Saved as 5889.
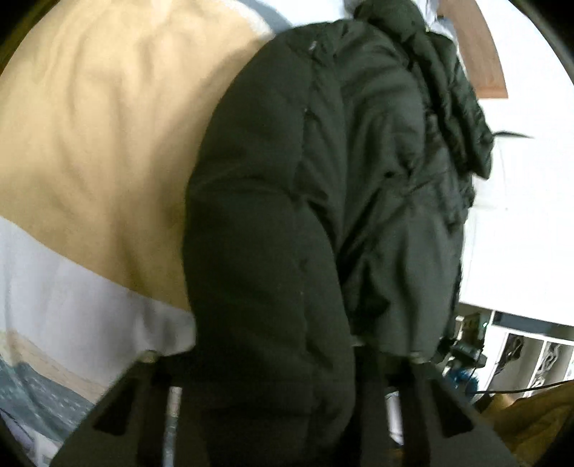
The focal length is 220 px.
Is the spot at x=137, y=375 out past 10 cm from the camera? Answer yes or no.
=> No
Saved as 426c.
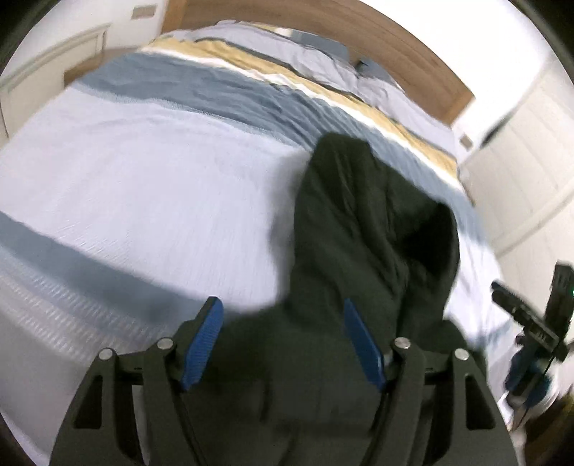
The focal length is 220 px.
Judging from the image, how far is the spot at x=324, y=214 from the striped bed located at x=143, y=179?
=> I get 22.4 cm.
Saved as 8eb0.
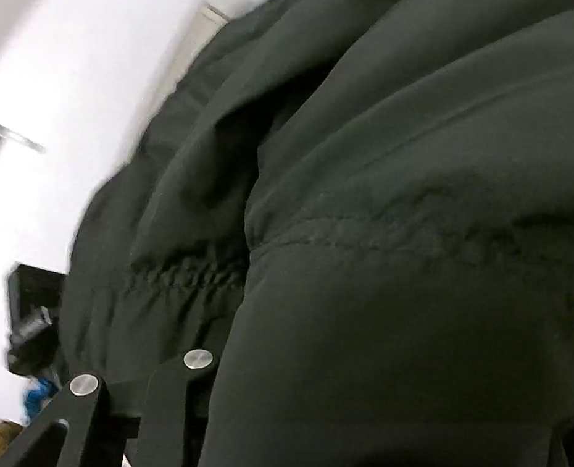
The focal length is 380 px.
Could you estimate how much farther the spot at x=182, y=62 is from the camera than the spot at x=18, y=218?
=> By about 47.5 cm.
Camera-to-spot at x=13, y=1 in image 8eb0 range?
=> About 114.3 cm.
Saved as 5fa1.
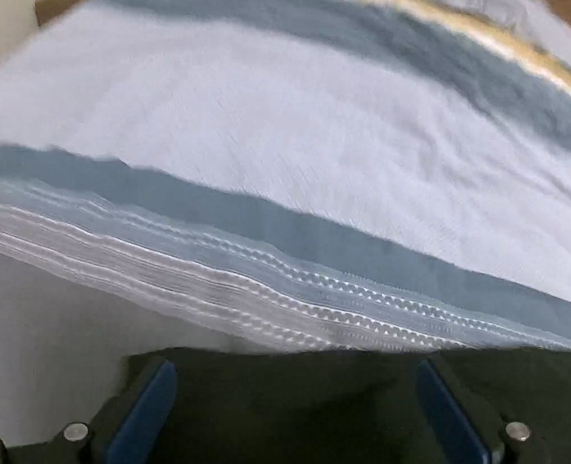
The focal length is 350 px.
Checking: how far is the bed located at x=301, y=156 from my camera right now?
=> Looks like 31.2 cm.
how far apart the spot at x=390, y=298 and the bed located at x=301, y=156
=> approx 15.1 cm
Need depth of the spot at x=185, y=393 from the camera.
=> Maybe 17.8 cm.
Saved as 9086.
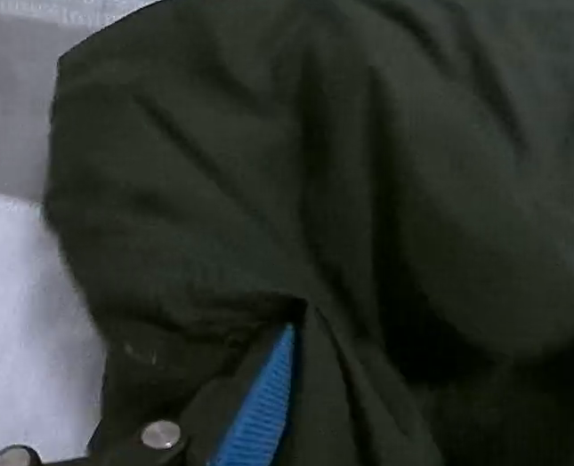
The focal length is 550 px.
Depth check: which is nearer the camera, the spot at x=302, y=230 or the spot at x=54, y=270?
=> The spot at x=302, y=230 is nearer.
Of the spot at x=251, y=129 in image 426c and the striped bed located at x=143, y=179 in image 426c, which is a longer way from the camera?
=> The spot at x=251, y=129 in image 426c is further.
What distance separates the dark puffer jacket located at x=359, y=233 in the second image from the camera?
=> It's roughly 21.9 cm from the lens.
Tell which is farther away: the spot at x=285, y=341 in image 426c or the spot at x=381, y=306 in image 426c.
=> Looks like the spot at x=381, y=306 in image 426c.
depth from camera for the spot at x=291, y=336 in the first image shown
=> The camera is 6.1 cm from the spot at x=291, y=336 in the first image shown.
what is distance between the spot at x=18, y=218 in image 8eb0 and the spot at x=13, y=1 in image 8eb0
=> That's roughly 97.9 cm.
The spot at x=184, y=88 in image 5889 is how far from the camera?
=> Around 8.8 cm.
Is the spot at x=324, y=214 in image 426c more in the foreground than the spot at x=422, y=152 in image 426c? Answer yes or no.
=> Yes
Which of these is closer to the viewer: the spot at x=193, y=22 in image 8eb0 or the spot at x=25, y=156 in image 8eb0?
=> The closer one is the spot at x=25, y=156 in image 8eb0.
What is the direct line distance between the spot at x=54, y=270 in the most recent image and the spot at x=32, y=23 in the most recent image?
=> My estimate is 21.3 cm.
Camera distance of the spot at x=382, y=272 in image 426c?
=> About 21.4 cm from the camera.
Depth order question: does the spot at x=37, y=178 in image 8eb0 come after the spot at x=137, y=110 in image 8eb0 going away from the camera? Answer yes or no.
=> No
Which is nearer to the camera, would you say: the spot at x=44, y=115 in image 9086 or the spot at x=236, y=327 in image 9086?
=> The closer one is the spot at x=236, y=327 in image 9086.
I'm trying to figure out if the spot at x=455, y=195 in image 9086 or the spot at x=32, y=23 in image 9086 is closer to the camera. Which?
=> The spot at x=455, y=195 in image 9086 is in front.
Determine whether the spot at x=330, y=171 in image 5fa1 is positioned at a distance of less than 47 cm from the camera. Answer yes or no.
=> Yes
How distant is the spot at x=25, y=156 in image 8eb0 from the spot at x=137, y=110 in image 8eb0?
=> About 56.6 cm apart.
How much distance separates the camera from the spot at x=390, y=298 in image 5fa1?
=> 23.9 cm.
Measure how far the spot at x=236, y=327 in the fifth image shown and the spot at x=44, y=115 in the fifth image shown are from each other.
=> Straight line: 26.9 cm.
